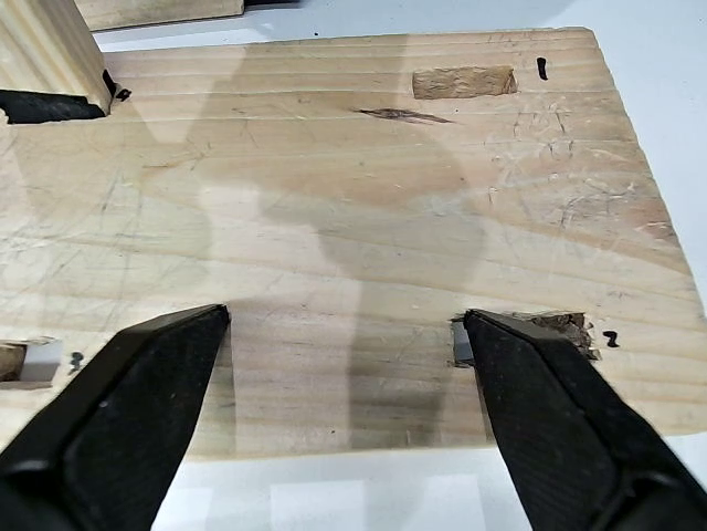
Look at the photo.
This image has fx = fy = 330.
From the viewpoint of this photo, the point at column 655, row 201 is 4 in away.
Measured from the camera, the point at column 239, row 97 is 5 in away.
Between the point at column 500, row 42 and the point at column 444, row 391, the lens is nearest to the point at column 444, row 391.
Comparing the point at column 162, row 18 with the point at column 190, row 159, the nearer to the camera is the point at column 190, row 159.
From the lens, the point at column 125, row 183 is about 4 in away.
